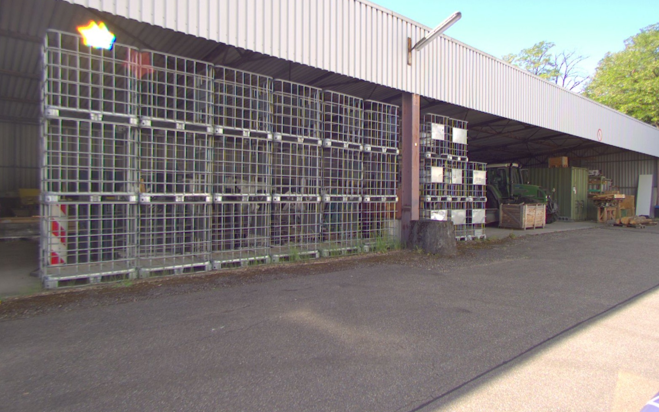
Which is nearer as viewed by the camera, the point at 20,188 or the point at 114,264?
the point at 114,264

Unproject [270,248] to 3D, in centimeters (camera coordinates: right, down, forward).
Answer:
(-126, 87, 901)

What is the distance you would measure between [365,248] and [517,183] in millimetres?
14225

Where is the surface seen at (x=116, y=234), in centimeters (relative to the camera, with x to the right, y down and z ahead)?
(-384, 49, 753)

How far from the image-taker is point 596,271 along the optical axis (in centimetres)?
807

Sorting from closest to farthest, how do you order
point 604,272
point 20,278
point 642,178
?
point 20,278, point 604,272, point 642,178

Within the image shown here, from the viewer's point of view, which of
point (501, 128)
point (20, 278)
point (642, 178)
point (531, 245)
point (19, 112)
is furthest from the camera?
point (642, 178)

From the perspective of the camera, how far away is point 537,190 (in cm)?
2014

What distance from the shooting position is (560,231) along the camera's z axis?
15957mm

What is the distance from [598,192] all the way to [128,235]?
25101mm

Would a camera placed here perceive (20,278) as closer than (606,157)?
Yes

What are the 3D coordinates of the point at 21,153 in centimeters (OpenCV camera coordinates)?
(-1259, -205, 1695)

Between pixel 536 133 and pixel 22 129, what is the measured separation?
27617 mm

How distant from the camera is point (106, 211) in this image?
7.08 meters

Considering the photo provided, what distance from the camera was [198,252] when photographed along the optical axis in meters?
7.79

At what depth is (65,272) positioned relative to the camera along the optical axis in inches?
248

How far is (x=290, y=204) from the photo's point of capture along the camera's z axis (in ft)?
30.7

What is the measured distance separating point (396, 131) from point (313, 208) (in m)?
2.75

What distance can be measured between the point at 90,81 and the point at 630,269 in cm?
1001

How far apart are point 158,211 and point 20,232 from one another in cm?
539

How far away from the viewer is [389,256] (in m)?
9.22

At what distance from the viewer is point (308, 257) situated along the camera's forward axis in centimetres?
851

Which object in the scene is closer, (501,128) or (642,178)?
(501,128)
